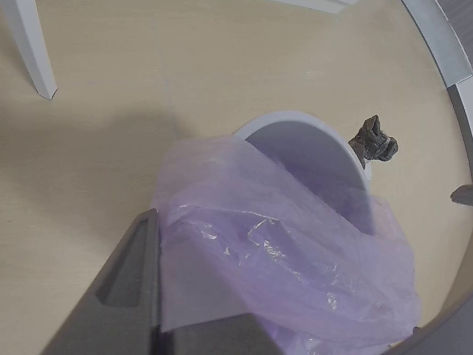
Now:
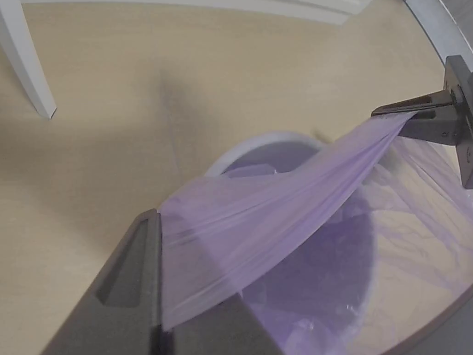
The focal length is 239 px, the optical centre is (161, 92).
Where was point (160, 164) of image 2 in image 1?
[162, 145]
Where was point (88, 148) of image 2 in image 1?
[90, 129]
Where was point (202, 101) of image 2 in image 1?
[202, 83]
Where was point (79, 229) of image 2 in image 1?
[82, 210]
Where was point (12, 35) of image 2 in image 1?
[21, 10]
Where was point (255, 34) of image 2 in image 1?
[253, 20]
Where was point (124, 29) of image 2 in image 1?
[124, 10]
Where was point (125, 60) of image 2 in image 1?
[126, 41]
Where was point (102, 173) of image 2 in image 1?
[104, 154]
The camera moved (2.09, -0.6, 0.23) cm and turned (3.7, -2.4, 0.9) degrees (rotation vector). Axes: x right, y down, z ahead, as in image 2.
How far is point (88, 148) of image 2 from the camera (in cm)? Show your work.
Match in image 1: (90, 129)
Lens distortion: small
With the camera's turn undone = (90, 129) rotated by (-3.7, 2.4, -0.9) degrees = (101, 146)
Parallax in x = 101 - 88 = 13 px
Pixels from centre = 101 - 161 = -60 px
Depth = (focal length * move right - pixels from centre * move ahead) / parallax = (239 * 2.09 - (-60) * 0.23) / 13 = (499.51 - (-13.8)) / 13 = 513.31 / 13 = 39.5 cm
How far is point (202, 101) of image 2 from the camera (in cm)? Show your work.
Match in image 1: (202, 83)
Lens distortion: small
With the camera's turn undone = (202, 83) rotated by (-3.7, 2.4, -0.9) degrees = (212, 98)
Parallax in x = 212 - 202 = 10 px
Pixels from centre = 212 - 161 = 51 px
Depth = (focal length * move right - pixels from centre * move ahead) / parallax = (239 * 2.09 - 51 * 0.23) / 10 = (499.51 - 11.73) / 10 = 487.78 / 10 = 48.8 cm
